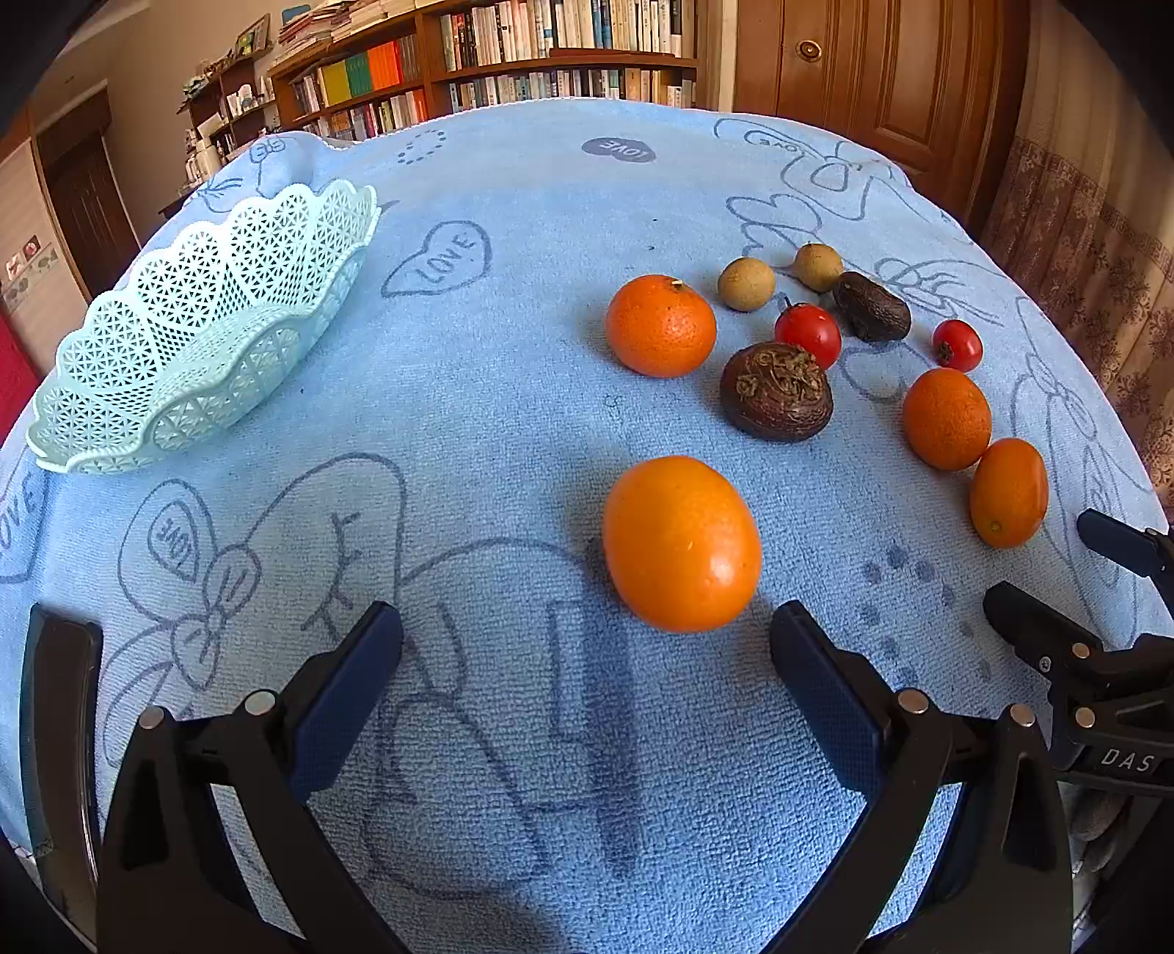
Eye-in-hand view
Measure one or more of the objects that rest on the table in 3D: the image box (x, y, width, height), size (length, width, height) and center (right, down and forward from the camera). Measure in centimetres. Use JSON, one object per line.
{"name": "orange fruit", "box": [602, 456, 160, 177], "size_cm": [3.8, 3.2, 2.9], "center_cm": [2.1, 1.9, 10.3]}

